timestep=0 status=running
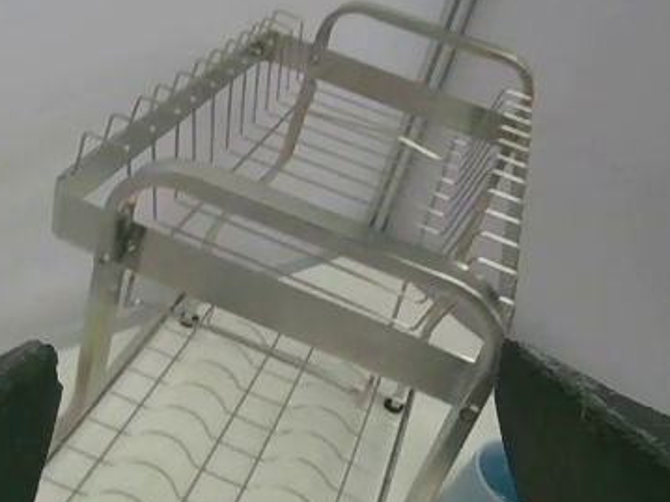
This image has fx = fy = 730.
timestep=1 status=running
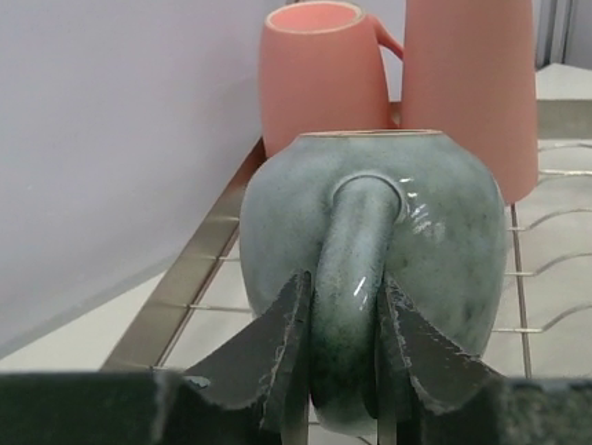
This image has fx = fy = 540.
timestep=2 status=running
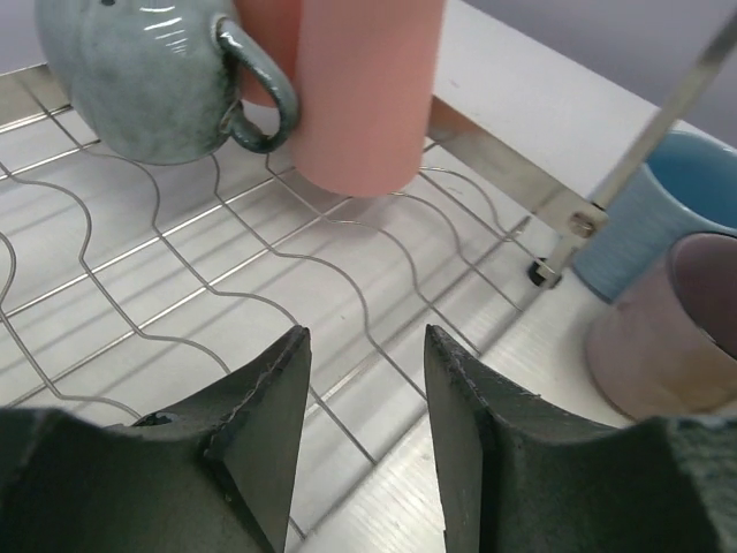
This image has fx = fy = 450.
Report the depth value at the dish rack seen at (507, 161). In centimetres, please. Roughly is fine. 28
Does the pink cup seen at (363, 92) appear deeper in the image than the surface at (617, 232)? no
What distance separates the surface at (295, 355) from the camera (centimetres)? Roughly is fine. 12
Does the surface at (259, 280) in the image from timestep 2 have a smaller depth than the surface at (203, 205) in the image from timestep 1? yes
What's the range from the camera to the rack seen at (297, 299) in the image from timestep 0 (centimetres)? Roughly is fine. 36
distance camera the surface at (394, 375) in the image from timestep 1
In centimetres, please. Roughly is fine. 9
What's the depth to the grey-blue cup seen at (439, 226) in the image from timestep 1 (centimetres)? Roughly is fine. 15
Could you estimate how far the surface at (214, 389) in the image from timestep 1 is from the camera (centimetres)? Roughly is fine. 7
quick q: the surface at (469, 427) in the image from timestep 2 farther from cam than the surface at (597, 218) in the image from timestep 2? no
